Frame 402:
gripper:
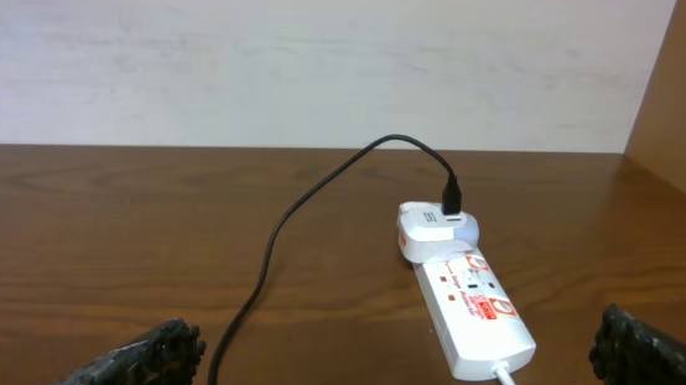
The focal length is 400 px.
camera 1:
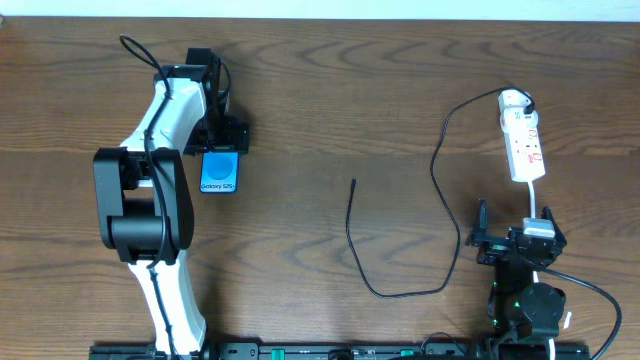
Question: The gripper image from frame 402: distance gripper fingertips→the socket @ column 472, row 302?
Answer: 23.7 cm away.

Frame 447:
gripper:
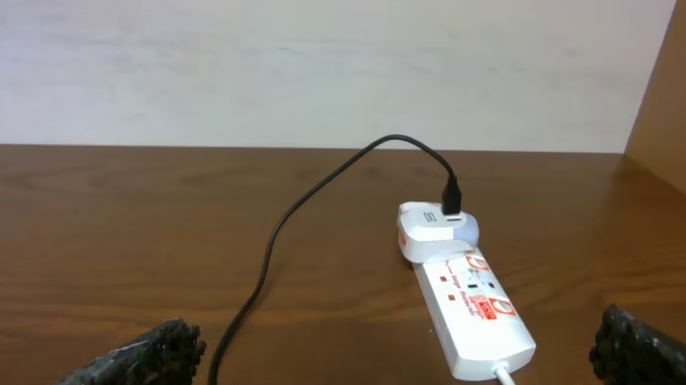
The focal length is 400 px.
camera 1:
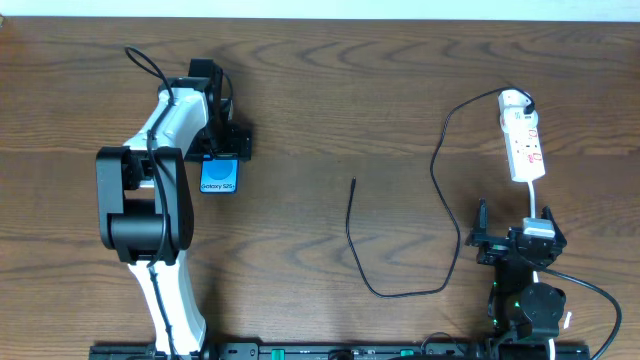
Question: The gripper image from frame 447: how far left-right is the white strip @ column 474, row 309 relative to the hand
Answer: Around 6.9 cm to the right.

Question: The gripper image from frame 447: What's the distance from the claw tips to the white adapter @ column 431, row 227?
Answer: About 26.0 cm straight-line.

